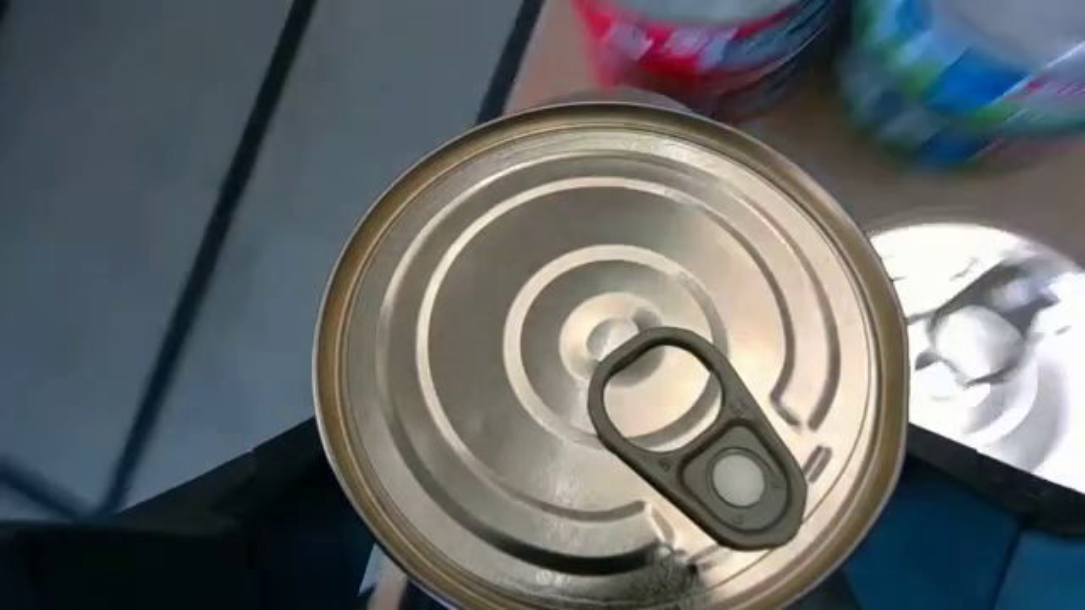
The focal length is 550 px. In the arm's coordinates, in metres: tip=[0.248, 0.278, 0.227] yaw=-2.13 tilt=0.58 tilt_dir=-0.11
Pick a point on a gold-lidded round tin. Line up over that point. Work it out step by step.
Gold-lidded round tin: at (604, 221)
Where the gripper would land: (598, 405)
Offset right in the picture ≈ 0.007 m
Offset up in the picture ≈ 0.028 m
Picture right, in the arm's axes = (cos(yaw), sin(yaw)) = (cos(-2.13), sin(-2.13)) = (-0.531, -0.848)
Picture up, in the arm's axes = (-sin(yaw), cos(yaw)) = (0.848, -0.531)
Move = offset right × picture right + offset up × picture up = 0.007 × (-0.531, -0.848) + 0.028 × (0.848, -0.531) = (0.020, -0.021) m
Target = tip + move = (0.248, 0.278) + (0.020, -0.021) = (0.268, 0.257) m
Distance to move = √(0.020² + (-0.021)²) = 0.029 m
Lined up before the move (within 0.02 m)? 0.029 ≥ 0.02, so no
